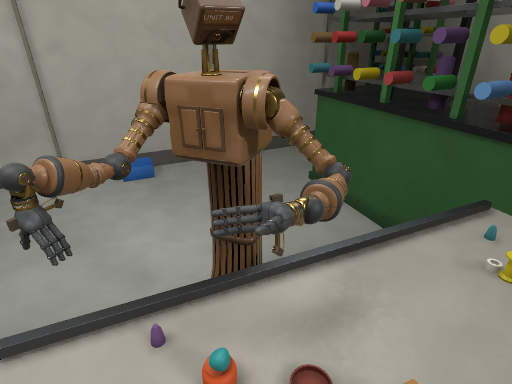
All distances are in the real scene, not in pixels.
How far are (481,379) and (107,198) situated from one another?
3.713 m

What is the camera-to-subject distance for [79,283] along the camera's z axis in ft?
7.847

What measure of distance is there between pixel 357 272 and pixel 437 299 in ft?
0.904

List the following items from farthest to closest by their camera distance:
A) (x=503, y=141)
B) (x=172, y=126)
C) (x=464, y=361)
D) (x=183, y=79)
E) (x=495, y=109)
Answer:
(x=495, y=109), (x=503, y=141), (x=172, y=126), (x=183, y=79), (x=464, y=361)

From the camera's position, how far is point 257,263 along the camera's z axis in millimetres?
1686

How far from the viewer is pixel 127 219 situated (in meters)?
3.242

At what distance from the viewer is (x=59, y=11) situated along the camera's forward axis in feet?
11.467

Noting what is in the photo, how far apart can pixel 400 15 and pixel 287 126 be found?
214.3cm

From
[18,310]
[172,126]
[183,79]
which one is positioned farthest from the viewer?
[18,310]

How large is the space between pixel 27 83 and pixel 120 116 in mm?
1036

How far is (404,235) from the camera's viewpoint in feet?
4.721

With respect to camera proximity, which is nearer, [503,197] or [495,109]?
[503,197]

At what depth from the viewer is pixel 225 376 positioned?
2.543 ft

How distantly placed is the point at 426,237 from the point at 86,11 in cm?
415.8

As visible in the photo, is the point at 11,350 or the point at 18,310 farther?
the point at 18,310

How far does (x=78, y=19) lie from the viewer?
3.590 metres

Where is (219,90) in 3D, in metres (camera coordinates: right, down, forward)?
(-0.128, -0.356, 1.098)

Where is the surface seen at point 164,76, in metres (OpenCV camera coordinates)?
(-0.353, -0.445, 1.206)

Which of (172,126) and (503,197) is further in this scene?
(503,197)

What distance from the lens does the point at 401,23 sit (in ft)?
8.374

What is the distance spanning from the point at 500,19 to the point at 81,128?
17.629 ft

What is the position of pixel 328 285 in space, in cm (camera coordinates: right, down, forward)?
(26.7, 34.4, 115.1)

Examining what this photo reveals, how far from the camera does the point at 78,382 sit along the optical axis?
83.2cm
